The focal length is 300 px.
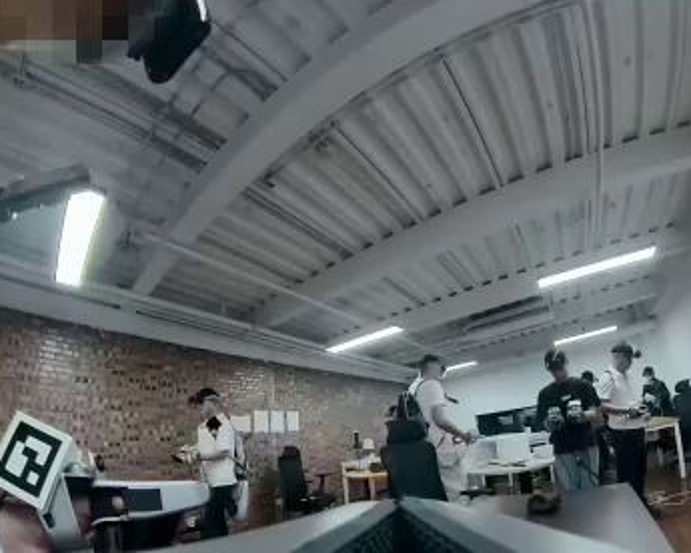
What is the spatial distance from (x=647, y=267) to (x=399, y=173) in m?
4.04

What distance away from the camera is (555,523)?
0.64 meters

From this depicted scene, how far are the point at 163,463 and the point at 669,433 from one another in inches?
248.61

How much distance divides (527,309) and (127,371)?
526.1 centimetres

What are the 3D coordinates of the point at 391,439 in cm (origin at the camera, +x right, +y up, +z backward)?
(28.4, -106.0, -175.6)

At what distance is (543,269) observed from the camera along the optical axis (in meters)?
3.34

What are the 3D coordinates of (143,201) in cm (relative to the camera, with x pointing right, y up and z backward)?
(-162.5, 66.0, -232.2)

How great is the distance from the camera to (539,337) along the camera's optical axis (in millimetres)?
4564

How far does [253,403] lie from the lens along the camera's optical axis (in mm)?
3842

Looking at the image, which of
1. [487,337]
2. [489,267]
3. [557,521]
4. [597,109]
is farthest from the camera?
[487,337]

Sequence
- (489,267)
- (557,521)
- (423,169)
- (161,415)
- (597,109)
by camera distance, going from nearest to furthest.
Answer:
1. (557,521)
2. (597,109)
3. (423,169)
4. (161,415)
5. (489,267)

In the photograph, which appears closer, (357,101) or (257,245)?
(357,101)

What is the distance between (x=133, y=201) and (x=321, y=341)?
363.4 centimetres

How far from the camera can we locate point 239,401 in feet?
12.17

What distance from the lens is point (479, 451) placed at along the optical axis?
7.491 ft

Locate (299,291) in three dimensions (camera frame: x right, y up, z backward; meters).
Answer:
(-0.542, -0.167, -3.589)

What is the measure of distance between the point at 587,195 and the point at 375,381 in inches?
204.95

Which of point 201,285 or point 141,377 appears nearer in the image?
point 141,377

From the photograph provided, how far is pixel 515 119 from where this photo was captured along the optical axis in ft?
5.99

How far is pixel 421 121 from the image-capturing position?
1928 millimetres

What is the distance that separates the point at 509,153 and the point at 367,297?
2.56 m

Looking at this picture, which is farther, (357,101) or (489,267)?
(489,267)

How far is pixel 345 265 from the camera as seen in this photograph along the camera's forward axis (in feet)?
10.49
